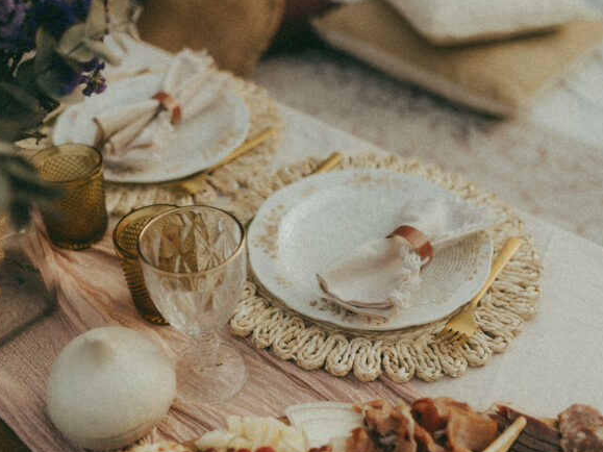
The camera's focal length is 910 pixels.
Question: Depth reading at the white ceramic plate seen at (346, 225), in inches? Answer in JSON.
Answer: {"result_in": 40.3}

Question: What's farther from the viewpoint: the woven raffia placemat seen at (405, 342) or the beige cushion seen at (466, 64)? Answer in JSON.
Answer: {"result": "beige cushion"}

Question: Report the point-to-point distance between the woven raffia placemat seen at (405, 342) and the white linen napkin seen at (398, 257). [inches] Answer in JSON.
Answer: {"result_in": 3.4}

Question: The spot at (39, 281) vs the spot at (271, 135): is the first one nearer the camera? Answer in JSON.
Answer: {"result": true}

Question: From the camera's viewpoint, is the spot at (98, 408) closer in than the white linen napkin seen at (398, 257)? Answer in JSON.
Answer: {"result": true}

